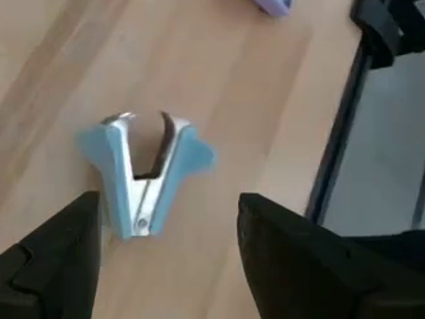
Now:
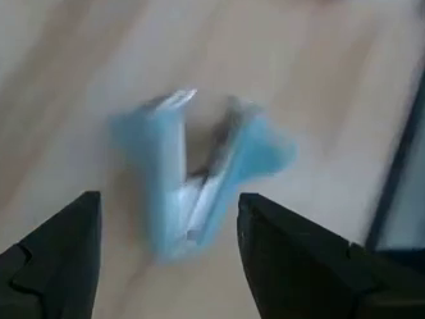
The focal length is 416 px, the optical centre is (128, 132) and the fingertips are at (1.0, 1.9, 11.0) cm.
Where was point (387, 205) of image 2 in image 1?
[322, 197]
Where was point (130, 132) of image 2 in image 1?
[94, 144]
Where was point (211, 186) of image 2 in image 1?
[154, 183]
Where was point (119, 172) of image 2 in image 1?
[86, 176]
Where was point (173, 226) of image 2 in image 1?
[128, 216]
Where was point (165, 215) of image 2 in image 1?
[119, 208]
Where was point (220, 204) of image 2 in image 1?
[164, 196]
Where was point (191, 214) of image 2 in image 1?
[141, 206]
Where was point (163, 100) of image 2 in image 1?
[117, 118]
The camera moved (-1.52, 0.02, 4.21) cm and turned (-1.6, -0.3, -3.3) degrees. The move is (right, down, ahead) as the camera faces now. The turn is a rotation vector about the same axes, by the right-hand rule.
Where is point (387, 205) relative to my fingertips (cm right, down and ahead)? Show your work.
Same point in image 1: (322, 197)
Lens distortion: small
Corrected for the turn = (322, 197) rotated by (1.6, 0.3, 3.3) degrees = (320, 196)
Disparity in x = 320 - 387 = -67 px
Pixels from centre = 320 - 128 = 192 px
Depth = (focal length * move right - pixels from centre * move ahead) / disparity = (416 * (-1.52) - 192 * 4.21) / (-67) = (-632.32 - 808.32) / (-67) = -1440.64 / (-67) = 21.5 cm
Right of the camera = (x - centre x) * depth / focal length = (387 - 128) * 21.5 / 416 = 13.4 cm
Down from the camera = (y - centre y) * depth / focal length = (205 - 132) * 21.5 / 416 = 3.8 cm
From the fingertips = (right, down, depth) - fingertips = (13.4, 3.8, 21.5) - (1.0, 1.9, 11.0) = (12.4, 1.9, 10.5) cm
Between the fingers? no
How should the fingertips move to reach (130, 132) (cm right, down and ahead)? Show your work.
Same point in image 1: (94, 144)
Lens distortion: small
Corrected for the turn = (94, 144) rotated by (1.6, 0.3, 3.3) degrees = (96, 130)
Disparity in x = 96 - 130 = -34 px
Pixels from centre = 96 - 128 = -32 px
Depth = (focal length * move right - pixels from centre * move ahead) / disparity = (416 * (-1.52) - (-32) * 4.21) / (-34) = (-632.32 - (-134.72)) / (-34) = -497.6 / (-34) = 14.6 cm
Right of the camera = (x - centre x) * depth / focal length = (130 - 128) * 14.6 / 416 = 0.1 cm
Down from the camera = (y - centre y) * depth / focal length = (132 - 132) * 14.6 / 416 = 0.0 cm
From the fingertips = (right, down, depth) - fingertips = (0.1, 0.0, 14.6) - (1.0, 1.9, 11.0) = (-0.9, -1.9, 3.6) cm
Between the fingers? no
